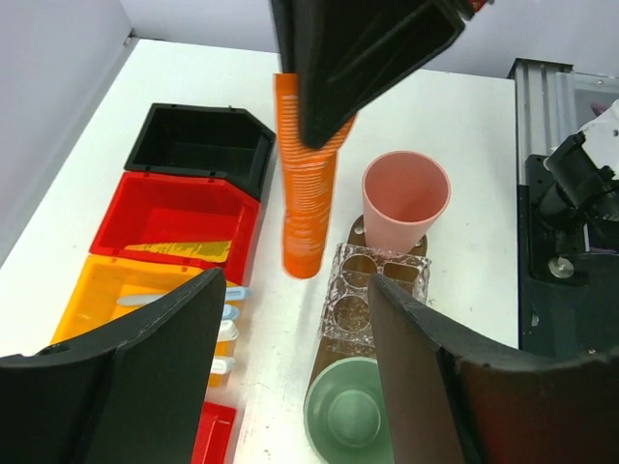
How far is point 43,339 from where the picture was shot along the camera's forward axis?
1.593 feet

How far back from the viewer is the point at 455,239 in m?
0.520

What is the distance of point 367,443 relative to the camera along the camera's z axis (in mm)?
392

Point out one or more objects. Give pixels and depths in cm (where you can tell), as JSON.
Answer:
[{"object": "clear holder", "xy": [349, 312]}, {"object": "black bin", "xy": [199, 145], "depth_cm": 60.9}, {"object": "yellow toothpaste tube", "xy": [184, 251], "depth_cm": 48.5}, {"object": "dark brown oval tray", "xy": [353, 232], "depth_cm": 50.2}, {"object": "pink cup", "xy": [406, 198], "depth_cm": 45.4}]

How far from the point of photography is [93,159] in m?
0.612

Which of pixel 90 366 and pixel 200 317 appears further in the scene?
pixel 200 317

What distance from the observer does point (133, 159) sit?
0.506 meters

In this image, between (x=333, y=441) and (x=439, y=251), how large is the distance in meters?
0.276

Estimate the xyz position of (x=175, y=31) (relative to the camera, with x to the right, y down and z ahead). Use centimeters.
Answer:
(-26.3, -41.0, 75.2)

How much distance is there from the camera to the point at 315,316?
0.482 meters

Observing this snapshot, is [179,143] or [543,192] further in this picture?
[179,143]

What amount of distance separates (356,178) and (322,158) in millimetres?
391

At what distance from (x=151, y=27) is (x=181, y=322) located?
84.2cm

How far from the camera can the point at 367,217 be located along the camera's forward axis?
412 mm

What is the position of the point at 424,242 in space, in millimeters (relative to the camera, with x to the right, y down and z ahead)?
(151, 7, 493)

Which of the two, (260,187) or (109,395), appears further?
(260,187)

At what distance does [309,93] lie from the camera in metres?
0.153

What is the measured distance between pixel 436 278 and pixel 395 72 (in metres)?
0.387
